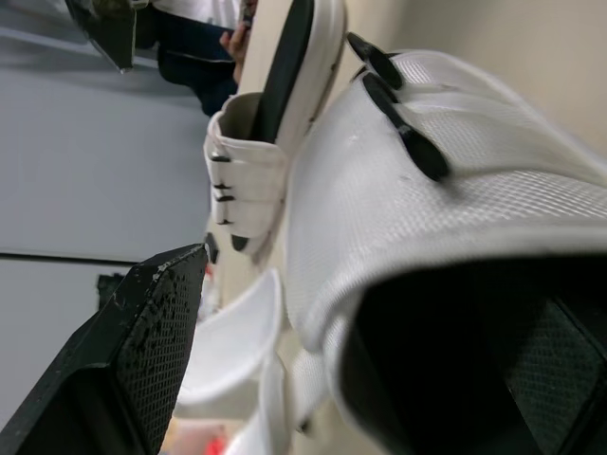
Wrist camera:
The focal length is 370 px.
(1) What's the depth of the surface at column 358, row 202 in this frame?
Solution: It's 3.6 in away.
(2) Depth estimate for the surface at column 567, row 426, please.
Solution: Roughly 2.5 in.
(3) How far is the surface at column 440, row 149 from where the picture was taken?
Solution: 3.3 in or so.
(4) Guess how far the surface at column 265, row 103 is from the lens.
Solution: I'd estimate 13.6 in.
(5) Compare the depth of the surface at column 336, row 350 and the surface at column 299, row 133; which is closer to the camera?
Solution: The surface at column 336, row 350 is in front.
